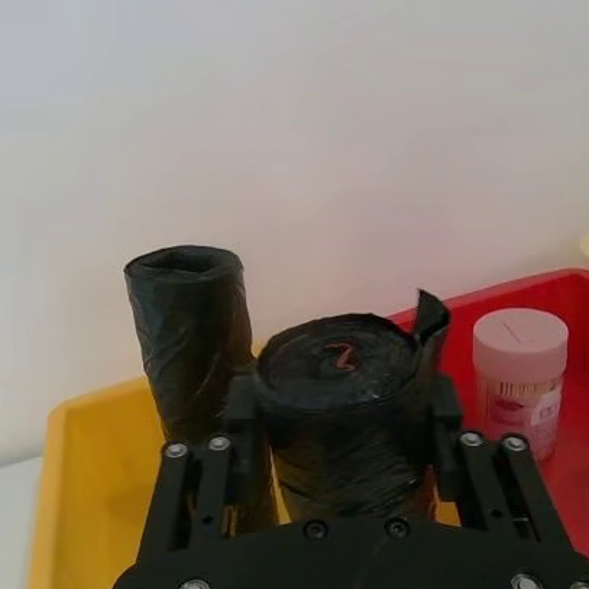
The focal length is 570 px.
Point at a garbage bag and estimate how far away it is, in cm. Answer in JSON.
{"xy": [342, 434], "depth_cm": 15.4}
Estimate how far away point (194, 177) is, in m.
0.350
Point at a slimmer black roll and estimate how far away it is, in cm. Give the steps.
Location: (188, 348)
Opposite edges: (140, 352), (251, 331)
Apparent size = sqrt((251 - 140)**2 + (352 - 331)**2) = 113 px
True size ~ 4.8 cm
Depth = focal length * true size / apparent size = 570 * 4.8 / 113 = 24.2 cm
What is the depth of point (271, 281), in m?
0.400
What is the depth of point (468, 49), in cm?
38.9
